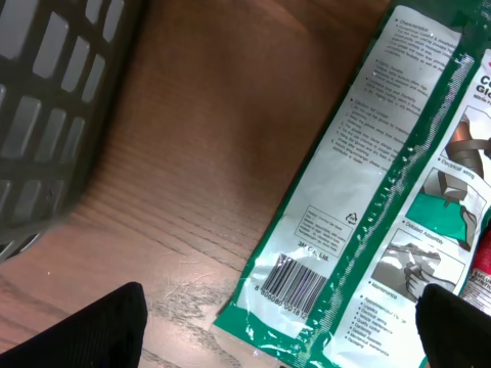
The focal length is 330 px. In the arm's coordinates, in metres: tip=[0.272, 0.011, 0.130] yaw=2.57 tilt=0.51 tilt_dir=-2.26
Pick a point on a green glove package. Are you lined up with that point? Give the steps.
Green glove package: pixel (466, 72)
Going straight down, the gripper lands at: (262, 246)
Error right in the picture ≈ 0.136 m
Error up in the picture ≈ 0.119 m
Picture right, in the arm's axes = (cos(yaw), sin(yaw)) = (cos(2.57), sin(2.57)) = (-0.841, 0.541)
Picture up, in the arm's axes = (-sin(yaw), cos(yaw)) = (-0.541, -0.841)
Move = error right * picture right + error up * picture up = 0.136 * (-0.841, 0.541) + 0.119 * (-0.541, -0.841) = (-0.179, -0.027) m
New position = tip + move = (0.272, 0.011) + (-0.179, -0.027) = (0.093, -0.016) m
Length of the move = sqrt((-0.179)^2 + (-0.027)^2) = 0.181 m
Lined up (within 0.02 m)? 0.181 >= 0.02, so no
